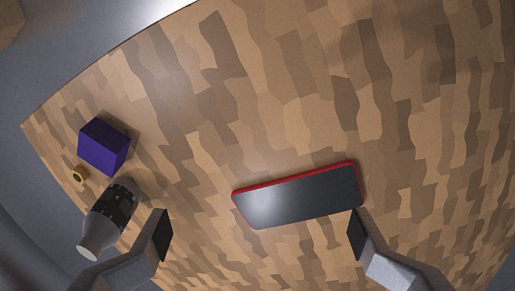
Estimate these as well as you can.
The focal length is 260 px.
Question: How far would the fingers have to move in a straight line to touch the phone at <300, 196>? In centimetres, please. No need to be exact. Answer in JSON.
Answer: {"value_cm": 17}

Question: What lateral correction lines the TCP up with the nut at <81, 173>? In centimetres, please. No need to be exact. Answer in JSON. Use signs: + is right.
Answer: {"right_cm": -26}

Question: Horizontal and vertical move so the jaws point at the bottle at <109, 217>? In centimetres, please. No need to be exact. Answer in JSON. Count right and down as positive.
Answer: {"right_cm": -18, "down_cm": 10}

Question: Tell me the sideways offset of the block at <102, 147> relative to the end effector. In centimetres, please. No need to be exact. Answer in JSON. Count right as positive.
Answer: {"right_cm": -17}

Question: In which lateral direction, left or right, does the spot at <474, 26> sit relative to the gripper? Answer in JSON.
Answer: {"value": "right"}

Question: Looking at the image, how far left or right of the fingertips is the spot at <320, 101>? In centimetres, please. No need to be exact. Answer in JSON. Positive means right.
Answer: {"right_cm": 6}

Question: how much further does the gripper need to advance to be level with the bottle at <109, 217>
In centimetres, please. No need to be exact. Answer in JSON.
Answer: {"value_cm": 11}

